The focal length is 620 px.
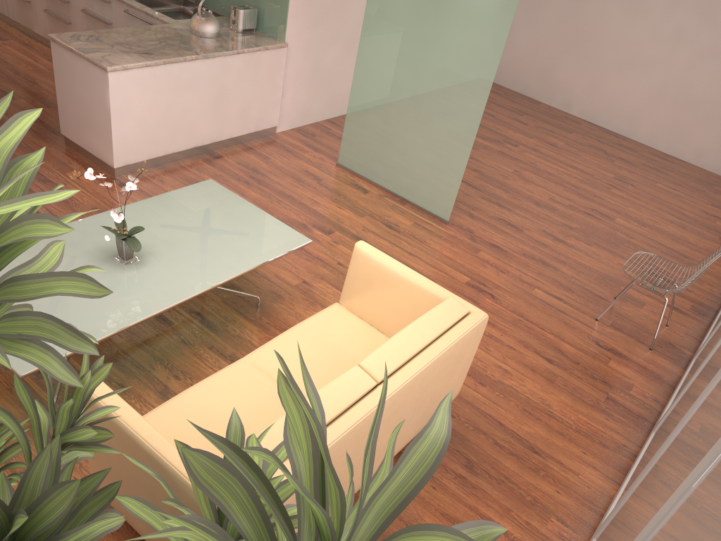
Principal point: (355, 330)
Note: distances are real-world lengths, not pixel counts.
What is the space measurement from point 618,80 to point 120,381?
25.5ft

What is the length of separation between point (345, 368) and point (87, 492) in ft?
6.32

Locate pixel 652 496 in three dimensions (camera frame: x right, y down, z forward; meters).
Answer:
(0.99, 0.55, 2.08)

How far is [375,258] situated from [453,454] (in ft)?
3.87

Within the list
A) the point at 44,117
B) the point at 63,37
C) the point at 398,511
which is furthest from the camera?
the point at 44,117

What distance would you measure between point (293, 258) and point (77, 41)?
2.41m

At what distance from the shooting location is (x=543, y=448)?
3661 millimetres

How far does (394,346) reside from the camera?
2805 mm

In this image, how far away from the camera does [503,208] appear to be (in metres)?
6.06

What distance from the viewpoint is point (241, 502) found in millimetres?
1045

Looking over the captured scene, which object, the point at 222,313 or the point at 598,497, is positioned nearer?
the point at 598,497

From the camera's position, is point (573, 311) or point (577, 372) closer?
point (577, 372)

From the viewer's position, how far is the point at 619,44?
26.7 feet

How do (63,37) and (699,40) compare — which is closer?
(63,37)

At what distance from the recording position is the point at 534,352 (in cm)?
437

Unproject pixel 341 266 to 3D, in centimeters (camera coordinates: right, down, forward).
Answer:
(-11, -49, 474)

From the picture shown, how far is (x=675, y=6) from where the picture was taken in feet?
25.0

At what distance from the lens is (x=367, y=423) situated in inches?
99.7

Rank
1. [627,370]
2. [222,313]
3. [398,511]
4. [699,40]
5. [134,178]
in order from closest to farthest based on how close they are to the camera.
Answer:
[398,511] < [134,178] < [222,313] < [627,370] < [699,40]

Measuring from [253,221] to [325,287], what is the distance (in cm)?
81

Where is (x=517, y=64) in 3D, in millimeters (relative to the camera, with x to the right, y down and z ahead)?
(2362, -3881, 9057)

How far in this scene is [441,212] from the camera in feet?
18.3

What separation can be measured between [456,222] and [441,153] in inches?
25.6
